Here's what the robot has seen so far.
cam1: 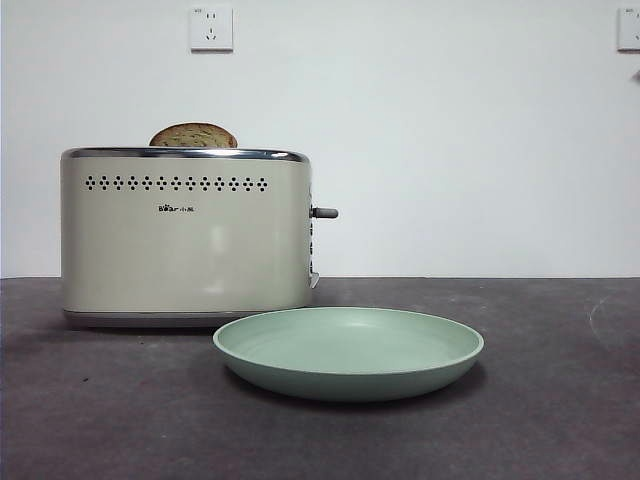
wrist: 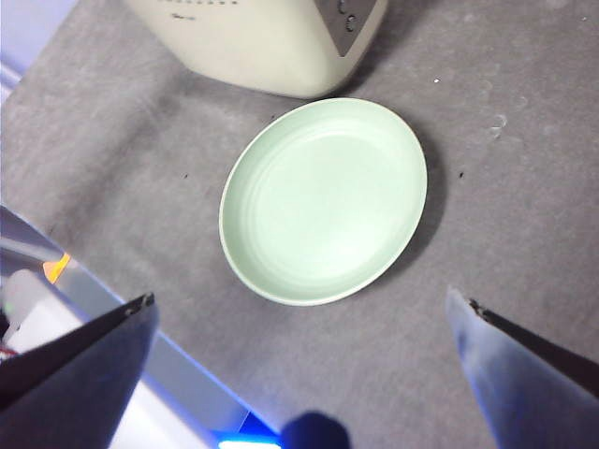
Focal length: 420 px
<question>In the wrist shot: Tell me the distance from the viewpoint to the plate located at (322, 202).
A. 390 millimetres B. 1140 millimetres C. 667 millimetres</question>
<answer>A.</answer>
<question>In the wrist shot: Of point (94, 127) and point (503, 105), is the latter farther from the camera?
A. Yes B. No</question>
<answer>B.</answer>
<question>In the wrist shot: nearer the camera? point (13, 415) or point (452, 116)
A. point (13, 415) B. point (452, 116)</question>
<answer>A.</answer>
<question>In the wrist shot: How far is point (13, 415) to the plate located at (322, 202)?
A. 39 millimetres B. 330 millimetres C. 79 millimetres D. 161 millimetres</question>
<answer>B.</answer>
